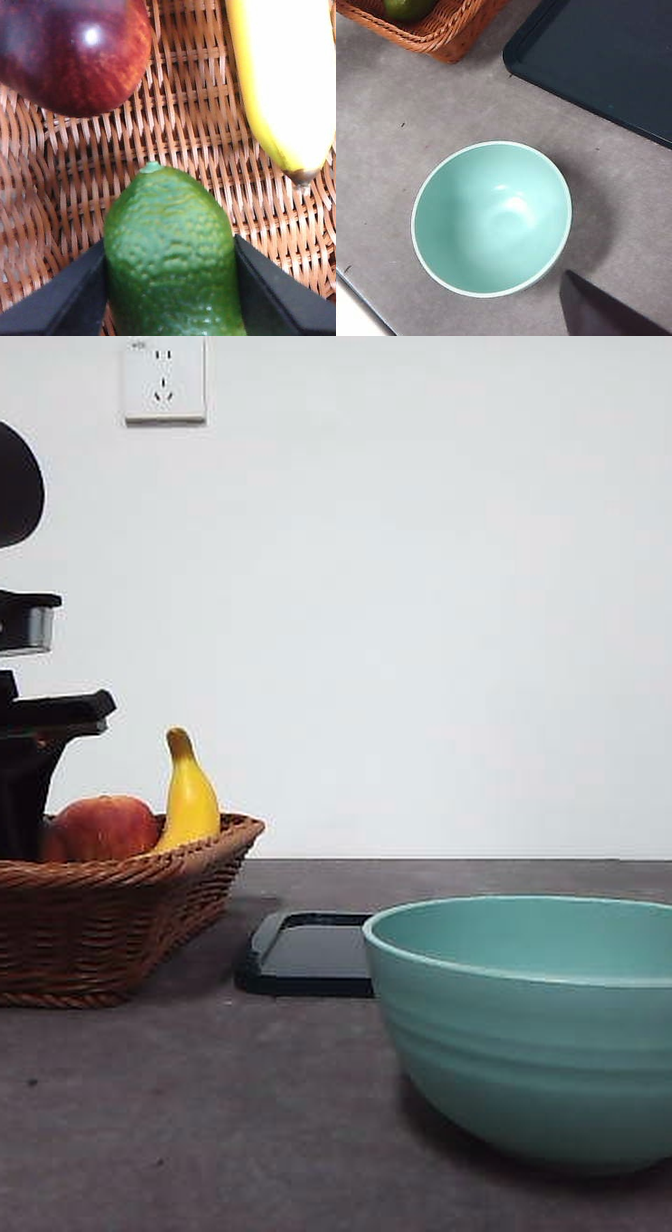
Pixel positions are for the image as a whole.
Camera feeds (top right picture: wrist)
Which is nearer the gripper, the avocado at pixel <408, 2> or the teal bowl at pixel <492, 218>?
teal bowl
